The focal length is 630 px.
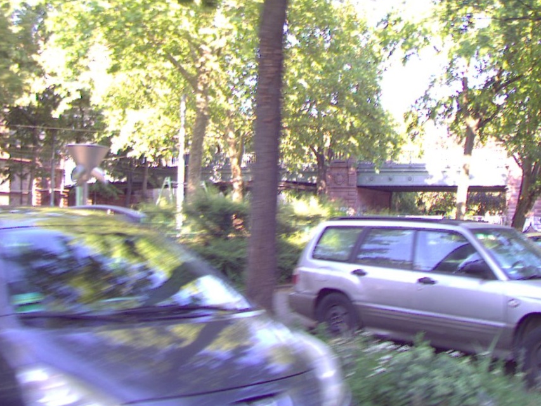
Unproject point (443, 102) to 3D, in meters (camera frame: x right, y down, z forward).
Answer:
(6.34, -3.55, 23.88)

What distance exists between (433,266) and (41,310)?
17.8 feet

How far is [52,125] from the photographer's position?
41.4 m

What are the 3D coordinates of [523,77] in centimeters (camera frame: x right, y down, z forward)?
(941, -449, 2431)

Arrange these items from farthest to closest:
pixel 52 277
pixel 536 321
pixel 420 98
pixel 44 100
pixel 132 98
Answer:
pixel 44 100
pixel 132 98
pixel 420 98
pixel 536 321
pixel 52 277

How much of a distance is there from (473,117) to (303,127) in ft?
67.4

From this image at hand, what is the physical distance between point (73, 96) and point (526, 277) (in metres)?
39.5

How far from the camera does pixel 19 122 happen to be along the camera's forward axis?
131ft

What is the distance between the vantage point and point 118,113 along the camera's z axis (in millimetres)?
41673

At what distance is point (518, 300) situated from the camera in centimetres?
599

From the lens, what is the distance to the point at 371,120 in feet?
115

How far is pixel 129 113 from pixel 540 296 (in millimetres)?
29985

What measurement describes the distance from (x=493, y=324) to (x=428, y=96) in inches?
636

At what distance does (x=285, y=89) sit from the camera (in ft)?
20.5

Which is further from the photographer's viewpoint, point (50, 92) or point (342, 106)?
point (50, 92)

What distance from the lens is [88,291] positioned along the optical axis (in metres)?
4.38

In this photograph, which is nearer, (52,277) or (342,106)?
(52,277)

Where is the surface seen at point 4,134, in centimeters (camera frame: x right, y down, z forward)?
(-1895, -472, 4403)

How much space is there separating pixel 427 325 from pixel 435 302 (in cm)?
26

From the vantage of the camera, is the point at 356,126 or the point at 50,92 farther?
the point at 50,92

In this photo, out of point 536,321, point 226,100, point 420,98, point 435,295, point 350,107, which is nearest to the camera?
point 536,321

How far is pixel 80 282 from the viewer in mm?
4404

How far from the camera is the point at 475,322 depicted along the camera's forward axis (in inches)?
246
